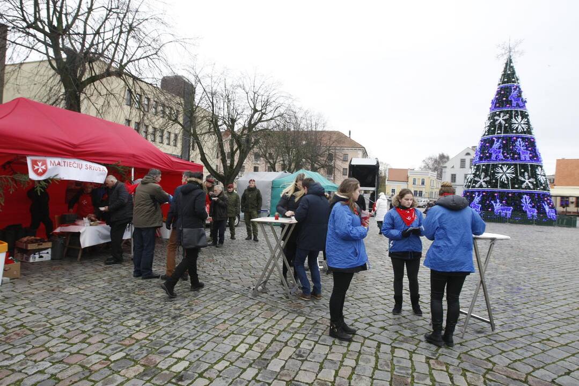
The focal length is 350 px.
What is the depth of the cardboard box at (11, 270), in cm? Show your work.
Edge pixels: (3, 271), (20, 271)
Actual span ≈ 26.2 cm
Span in pixels = 20 − 3 = 17 px
Depth = focal length × actual span / span in pixels = 350 × 26.2 / 17 = 539.4 cm
